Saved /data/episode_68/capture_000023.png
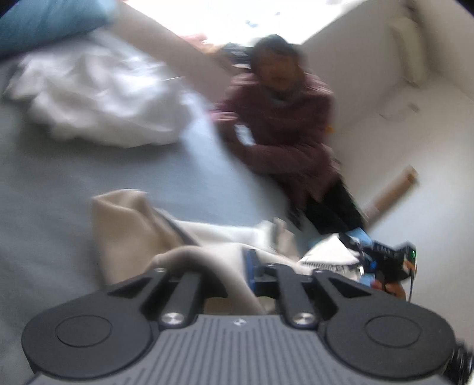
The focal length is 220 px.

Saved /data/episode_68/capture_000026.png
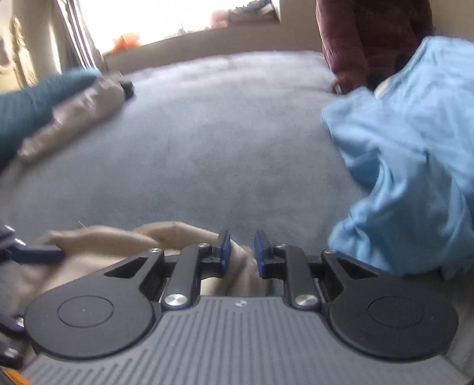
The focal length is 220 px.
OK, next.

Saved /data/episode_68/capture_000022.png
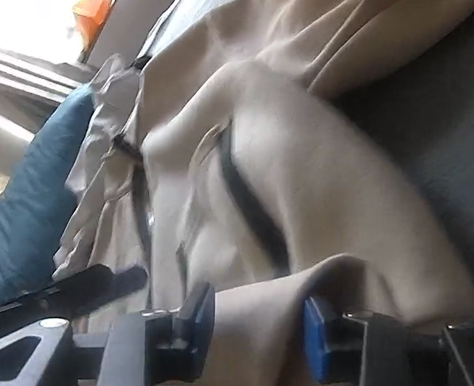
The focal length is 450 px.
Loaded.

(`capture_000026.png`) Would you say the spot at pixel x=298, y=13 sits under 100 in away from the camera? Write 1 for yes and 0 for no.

1

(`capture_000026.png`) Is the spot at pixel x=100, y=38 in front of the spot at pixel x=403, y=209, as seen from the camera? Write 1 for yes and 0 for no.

0

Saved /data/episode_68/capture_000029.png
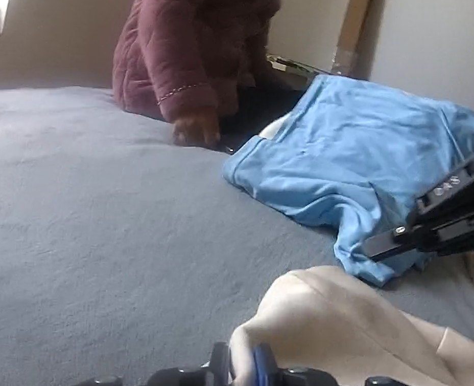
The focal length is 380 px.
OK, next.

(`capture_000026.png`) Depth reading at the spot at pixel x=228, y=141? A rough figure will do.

13 in

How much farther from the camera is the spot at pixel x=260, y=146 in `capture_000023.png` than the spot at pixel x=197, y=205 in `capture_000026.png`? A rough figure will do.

20 in

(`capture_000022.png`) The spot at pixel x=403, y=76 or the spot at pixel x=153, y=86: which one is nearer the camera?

The spot at pixel x=403, y=76

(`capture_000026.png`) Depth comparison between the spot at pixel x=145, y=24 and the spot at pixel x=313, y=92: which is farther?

The spot at pixel x=145, y=24

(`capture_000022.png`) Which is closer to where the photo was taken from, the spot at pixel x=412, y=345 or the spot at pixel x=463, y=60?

The spot at pixel x=412, y=345

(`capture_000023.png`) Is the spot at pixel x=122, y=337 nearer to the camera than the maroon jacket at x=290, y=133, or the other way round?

The spot at pixel x=122, y=337

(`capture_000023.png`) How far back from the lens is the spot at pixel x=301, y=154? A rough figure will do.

30 in

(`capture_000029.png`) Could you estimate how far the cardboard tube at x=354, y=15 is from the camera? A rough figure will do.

64 in

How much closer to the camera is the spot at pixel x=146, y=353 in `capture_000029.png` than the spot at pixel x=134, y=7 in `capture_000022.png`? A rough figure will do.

57 in

